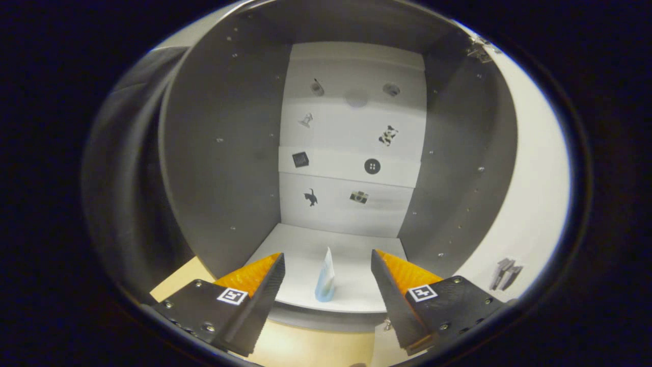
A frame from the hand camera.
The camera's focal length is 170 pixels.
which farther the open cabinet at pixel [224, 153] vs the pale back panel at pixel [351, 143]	pale back panel
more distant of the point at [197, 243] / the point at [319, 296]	point at [319, 296]
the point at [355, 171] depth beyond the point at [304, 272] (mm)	132
